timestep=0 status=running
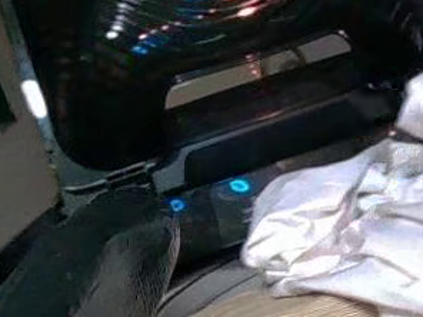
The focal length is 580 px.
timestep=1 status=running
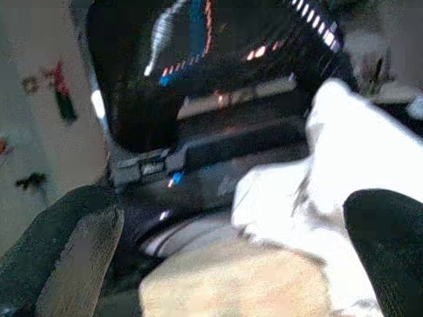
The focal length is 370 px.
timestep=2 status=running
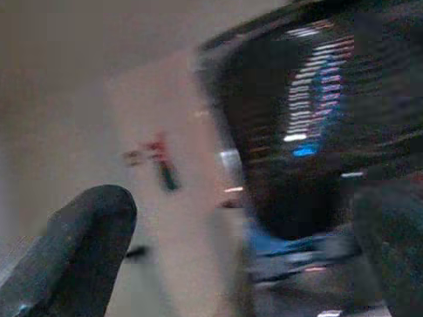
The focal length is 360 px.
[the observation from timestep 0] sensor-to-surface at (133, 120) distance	67 cm
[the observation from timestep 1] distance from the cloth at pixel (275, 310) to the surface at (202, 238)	48 cm
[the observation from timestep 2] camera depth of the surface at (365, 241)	9 cm
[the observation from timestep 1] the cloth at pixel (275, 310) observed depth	28 cm
